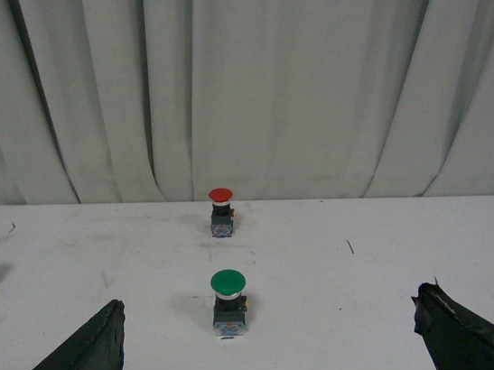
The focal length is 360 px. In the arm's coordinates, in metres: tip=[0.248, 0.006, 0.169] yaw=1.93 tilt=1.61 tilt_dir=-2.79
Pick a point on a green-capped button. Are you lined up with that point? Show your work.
Green-capped button: pixel (228, 282)
Spot straight below the gripper: below the picture
Offset right in the picture ≈ -0.012 m
Offset up in the picture ≈ 0.238 m
Picture right, in the arm's axes = (cos(yaw), sin(yaw)) = (cos(1.93), sin(1.93)) = (-0.352, 0.936)
Picture up, in the arm's axes = (-sin(yaw), cos(yaw)) = (-0.936, -0.352)
Move = offset right * picture right + offset up * picture up = -0.012 * (-0.352, 0.936) + 0.238 * (-0.936, -0.352) = (-0.219, -0.095) m
Goal = tip + move = (0.248, 0.006) + (-0.219, -0.095) = (0.029, -0.089) m
Distance to move = sqrt((-0.219)^2 + (-0.095)^2) = 0.239 m
Lined up (within 0.02 m)? 0.239 >= 0.02, so no
